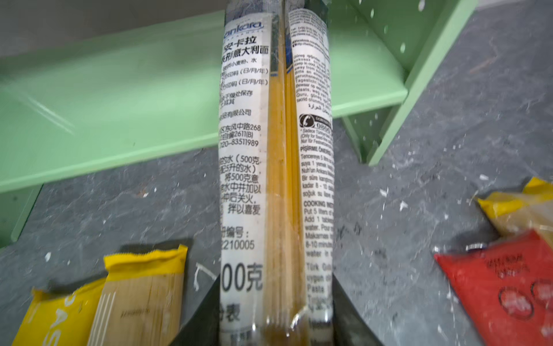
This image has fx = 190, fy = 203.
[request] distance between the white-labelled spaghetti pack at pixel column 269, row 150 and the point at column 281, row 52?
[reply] 5.1 centimeters
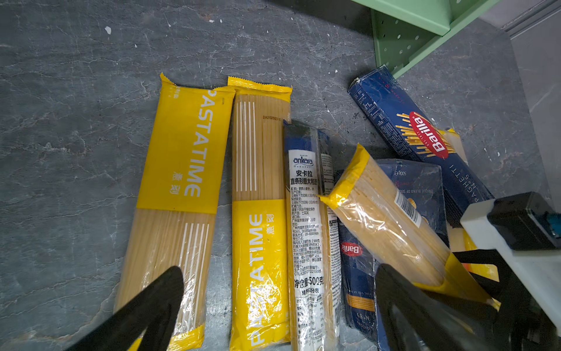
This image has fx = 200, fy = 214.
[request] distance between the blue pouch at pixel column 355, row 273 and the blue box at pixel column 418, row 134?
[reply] 21.9 centimeters
